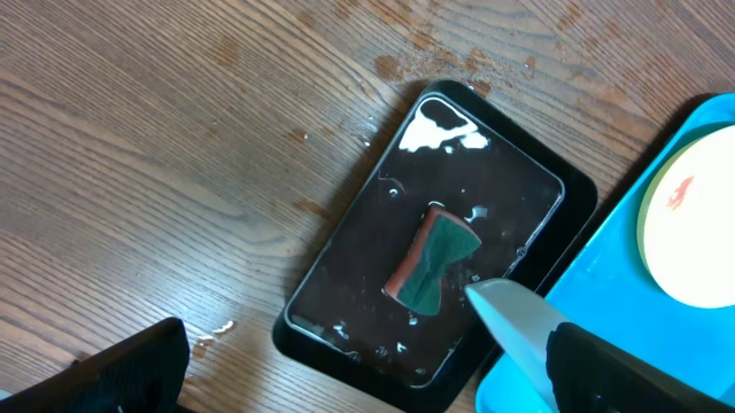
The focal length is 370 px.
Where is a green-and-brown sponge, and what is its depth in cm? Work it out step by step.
Position in the image: (434, 264)
Edge pixels: (405, 306), (458, 219)
Size in the image = sqrt((458 - 405)**2 + (306 - 219)**2) = 102 px
Real size ~ 9.3 cm
Distance = focal length * real size / size in the image = 370 * 9.3 / 102 = 33.7 cm
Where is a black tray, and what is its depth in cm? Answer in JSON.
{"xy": [343, 252], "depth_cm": 34.5}
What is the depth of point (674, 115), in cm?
35.7
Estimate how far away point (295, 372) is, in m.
0.370
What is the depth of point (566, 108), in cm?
34.3
